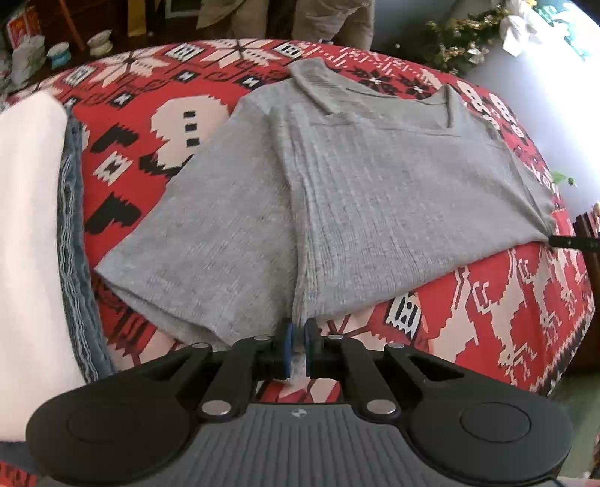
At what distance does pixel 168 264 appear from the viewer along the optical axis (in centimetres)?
16.0

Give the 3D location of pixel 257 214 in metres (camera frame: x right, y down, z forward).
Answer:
(-0.029, -0.032, 0.188)

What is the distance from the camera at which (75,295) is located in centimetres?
11.8

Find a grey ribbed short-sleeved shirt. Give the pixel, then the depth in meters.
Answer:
(375, 187), 0.226 meters

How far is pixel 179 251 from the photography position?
16.5cm

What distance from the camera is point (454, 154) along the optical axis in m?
0.28

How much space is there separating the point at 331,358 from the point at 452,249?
0.638 ft

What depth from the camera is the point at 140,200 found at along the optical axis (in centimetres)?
17.0

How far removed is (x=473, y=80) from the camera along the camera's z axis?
1010 mm

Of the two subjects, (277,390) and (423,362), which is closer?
(423,362)

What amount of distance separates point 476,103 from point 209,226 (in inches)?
20.23

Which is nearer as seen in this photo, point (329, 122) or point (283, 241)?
point (283, 241)

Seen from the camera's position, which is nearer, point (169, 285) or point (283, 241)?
point (169, 285)

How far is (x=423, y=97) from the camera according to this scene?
0.32 m

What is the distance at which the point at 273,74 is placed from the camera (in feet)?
0.81

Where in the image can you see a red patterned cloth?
[506,318]

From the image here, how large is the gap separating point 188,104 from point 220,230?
13.2 cm

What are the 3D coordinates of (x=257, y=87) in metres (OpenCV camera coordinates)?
(-0.042, -0.171, 0.235)

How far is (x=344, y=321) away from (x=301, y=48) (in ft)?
1.07
